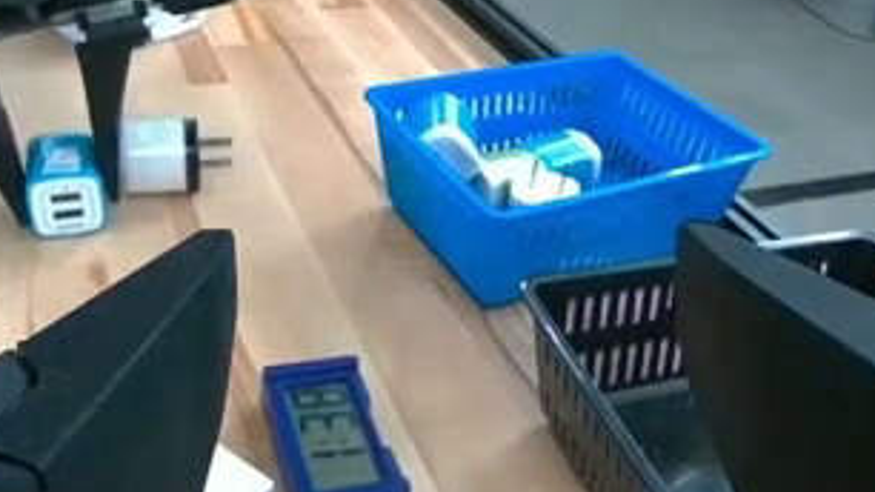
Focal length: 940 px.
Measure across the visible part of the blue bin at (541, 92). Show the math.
Real size ≈ 16.6 cm
Edge pixels: (394, 202), (764, 145)
Size in pixels = √((764 − 394)² + (202 − 145)²) = 374 px
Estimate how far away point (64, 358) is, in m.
0.073
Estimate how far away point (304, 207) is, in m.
0.448
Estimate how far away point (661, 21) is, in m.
3.073
